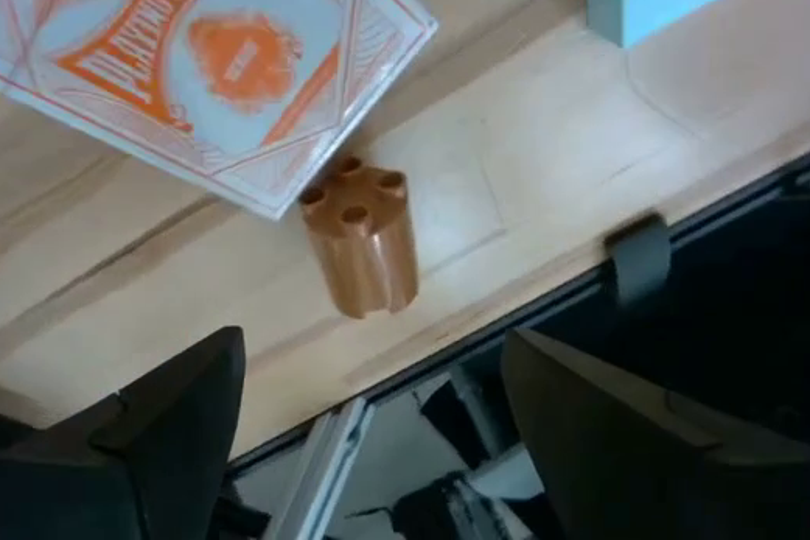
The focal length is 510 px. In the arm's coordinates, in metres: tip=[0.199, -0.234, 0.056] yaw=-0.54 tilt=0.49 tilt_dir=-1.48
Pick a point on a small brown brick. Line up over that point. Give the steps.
Small brown brick: pixel (358, 260)
Spot straight below the gripper: (319, 223)
Error right in the image: about 0.009 m
Error up in the image: about -0.010 m
Image right, in the arm's axes = (cos(yaw), sin(yaw)) = (cos(-0.54), sin(-0.54)) = (0.858, -0.514)
Image up, in the arm's axes = (-sin(yaw), cos(yaw)) = (0.514, 0.858)
Move = error right * image right + error up * image up = 0.009 * (0.858, -0.514) + (-0.010) * (0.514, 0.858) = (0.003, -0.013) m
Goal = tip + move = (0.199, -0.234) + (0.003, -0.013) = (0.202, -0.247) m
Distance to move = sqrt(0.003^2 + (-0.013)^2) = 0.013 m
Lined up before moving (within 0.02 m)? 0.013 < 0.02, so yes
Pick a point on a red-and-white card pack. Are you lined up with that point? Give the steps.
Red-and-white card pack: pixel (162, 75)
Spot straight below the gripper: (319, 223)
Error right in the image: about -0.034 m
Error up in the image: about 0.046 m
Image right, in the arm's axes = (cos(yaw), sin(yaw)) = (cos(-0.54), sin(-0.54)) = (0.858, -0.514)
Image up, in the arm's axes = (-sin(yaw), cos(yaw)) = (0.514, 0.858)
Move = error right * image right + error up * image up = -0.034 * (0.858, -0.514) + 0.046 * (0.514, 0.858) = (-0.006, 0.057) m
Goal = tip + move = (0.199, -0.234) + (-0.006, 0.057) = (0.193, -0.177) m
Distance to move = sqrt((-0.006)^2 + 0.057^2) = 0.057 m
Lined up (within 0.02 m)? 0.057 >= 0.02, so no
